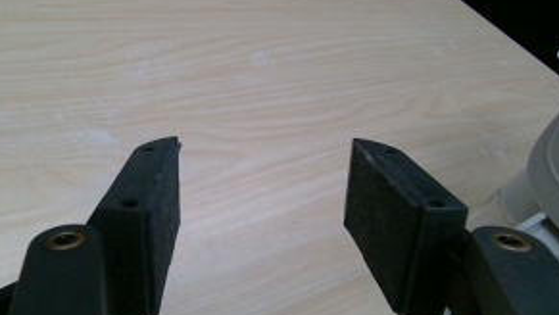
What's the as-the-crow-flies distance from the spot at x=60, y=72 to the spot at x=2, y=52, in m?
Close to 0.041 m.
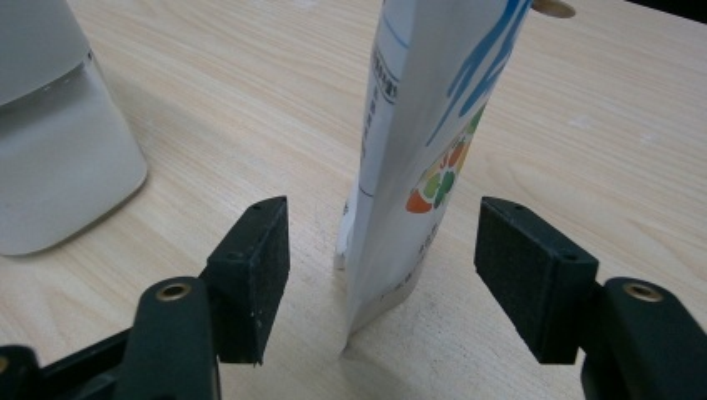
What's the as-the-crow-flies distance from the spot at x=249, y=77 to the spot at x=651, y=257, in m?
Close to 0.252 m.
